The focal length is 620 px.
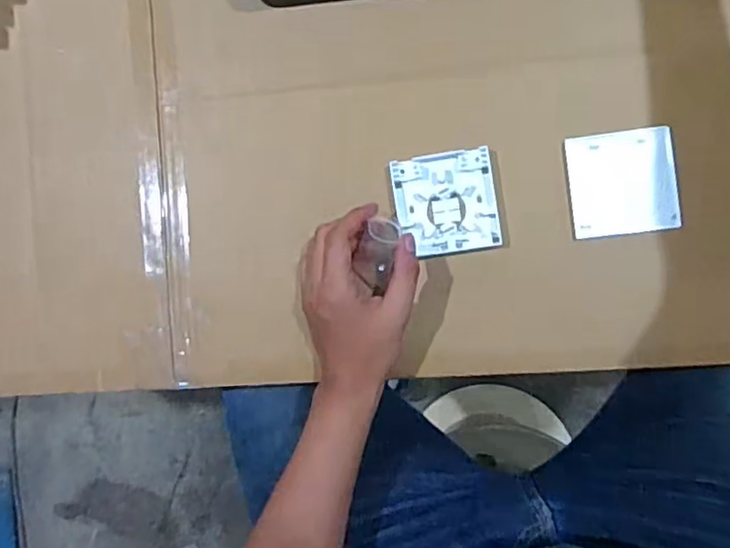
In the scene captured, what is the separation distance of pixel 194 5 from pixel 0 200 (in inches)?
10.81

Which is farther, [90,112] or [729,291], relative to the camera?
[90,112]

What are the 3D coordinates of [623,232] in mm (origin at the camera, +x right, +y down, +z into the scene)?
(220, -35, 518)

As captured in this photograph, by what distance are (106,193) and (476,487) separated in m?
0.436

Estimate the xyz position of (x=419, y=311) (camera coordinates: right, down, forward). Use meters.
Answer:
(0.049, 0.034, 0.549)

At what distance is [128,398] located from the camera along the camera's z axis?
54.16 inches

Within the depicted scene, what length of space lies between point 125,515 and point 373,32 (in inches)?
49.59

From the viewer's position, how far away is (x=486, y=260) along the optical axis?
0.608m

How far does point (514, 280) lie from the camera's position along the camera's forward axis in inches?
23.67

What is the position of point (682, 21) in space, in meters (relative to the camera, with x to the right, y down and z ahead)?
(0.264, -0.210, 0.506)

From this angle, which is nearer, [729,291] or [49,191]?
[729,291]

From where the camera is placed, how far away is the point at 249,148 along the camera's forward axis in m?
0.581

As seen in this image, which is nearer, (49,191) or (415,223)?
(415,223)

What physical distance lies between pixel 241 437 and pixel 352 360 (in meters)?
0.201

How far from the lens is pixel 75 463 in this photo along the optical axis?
1393mm

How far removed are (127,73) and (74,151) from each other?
0.092 m

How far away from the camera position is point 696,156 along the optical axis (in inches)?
20.40

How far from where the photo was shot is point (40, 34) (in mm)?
612

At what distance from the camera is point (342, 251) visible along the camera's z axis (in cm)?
49.6

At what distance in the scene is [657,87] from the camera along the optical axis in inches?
20.48

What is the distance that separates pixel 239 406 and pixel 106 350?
5.54 inches
